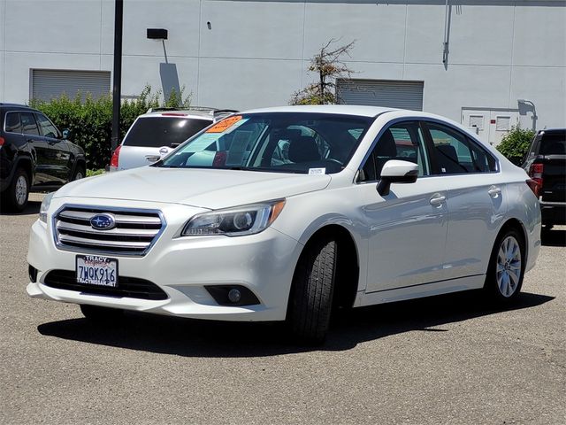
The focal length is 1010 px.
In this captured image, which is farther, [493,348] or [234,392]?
[493,348]

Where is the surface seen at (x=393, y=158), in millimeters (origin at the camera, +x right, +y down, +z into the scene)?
(824, -404, 7500)

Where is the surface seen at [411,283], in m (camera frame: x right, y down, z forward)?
(0.94, 0.52, 7.39)

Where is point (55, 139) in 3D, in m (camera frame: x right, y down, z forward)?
(-3.96, -1.27, 17.58)

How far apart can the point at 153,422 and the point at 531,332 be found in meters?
3.74

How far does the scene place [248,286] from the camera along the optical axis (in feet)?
19.9

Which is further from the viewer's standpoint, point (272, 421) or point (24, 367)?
point (24, 367)

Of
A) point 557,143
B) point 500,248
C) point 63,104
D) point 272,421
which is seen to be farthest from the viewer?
point 63,104

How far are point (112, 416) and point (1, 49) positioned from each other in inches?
1041

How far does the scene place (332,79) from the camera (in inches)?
1109

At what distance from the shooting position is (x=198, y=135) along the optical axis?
7.96 m

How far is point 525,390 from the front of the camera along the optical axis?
5.77 meters

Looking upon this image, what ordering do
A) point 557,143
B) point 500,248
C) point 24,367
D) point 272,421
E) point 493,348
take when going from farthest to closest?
1. point 557,143
2. point 500,248
3. point 493,348
4. point 24,367
5. point 272,421

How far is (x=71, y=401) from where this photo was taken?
5137 mm

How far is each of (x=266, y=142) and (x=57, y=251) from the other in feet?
6.21

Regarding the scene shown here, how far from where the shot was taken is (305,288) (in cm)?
633

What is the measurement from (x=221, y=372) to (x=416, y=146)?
9.15ft

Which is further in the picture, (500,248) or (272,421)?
(500,248)

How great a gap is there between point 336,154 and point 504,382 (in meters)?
2.10

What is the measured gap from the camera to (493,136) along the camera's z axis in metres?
28.3

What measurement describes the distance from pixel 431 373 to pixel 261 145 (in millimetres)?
2303

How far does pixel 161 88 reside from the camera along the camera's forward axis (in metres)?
29.0

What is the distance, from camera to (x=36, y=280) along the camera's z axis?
6.59m
